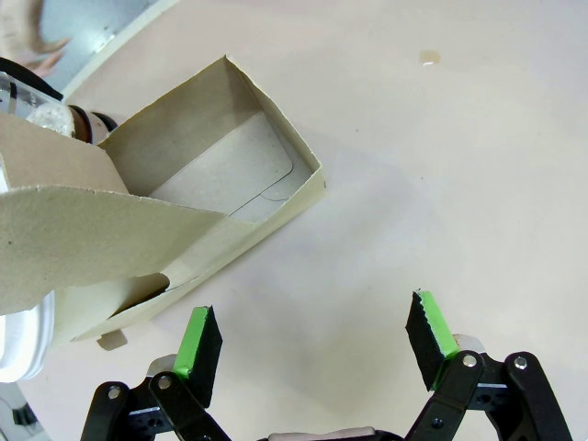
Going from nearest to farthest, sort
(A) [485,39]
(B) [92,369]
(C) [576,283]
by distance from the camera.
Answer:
(C) [576,283] → (A) [485,39] → (B) [92,369]

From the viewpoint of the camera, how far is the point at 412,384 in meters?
0.224

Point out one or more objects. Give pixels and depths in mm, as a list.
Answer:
- carrier [207, 169]: 256 mm

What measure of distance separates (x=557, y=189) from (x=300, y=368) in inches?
10.01

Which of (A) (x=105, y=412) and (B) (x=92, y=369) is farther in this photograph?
(B) (x=92, y=369)

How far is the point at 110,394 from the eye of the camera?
81 mm

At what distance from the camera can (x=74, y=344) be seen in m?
0.268

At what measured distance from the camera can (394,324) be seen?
0.229m

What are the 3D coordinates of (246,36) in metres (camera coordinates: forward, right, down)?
(0.258, -0.041, -0.166)

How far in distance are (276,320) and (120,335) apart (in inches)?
5.75

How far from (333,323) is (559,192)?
0.710 ft

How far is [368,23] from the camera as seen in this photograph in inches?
9.59

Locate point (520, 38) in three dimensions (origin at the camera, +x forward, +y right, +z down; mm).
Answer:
(223, 210, -174)

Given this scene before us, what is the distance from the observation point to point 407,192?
233 mm

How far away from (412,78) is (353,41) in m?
0.058

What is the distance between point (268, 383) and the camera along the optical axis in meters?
0.239

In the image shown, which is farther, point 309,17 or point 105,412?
point 309,17

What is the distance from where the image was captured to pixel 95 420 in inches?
2.79
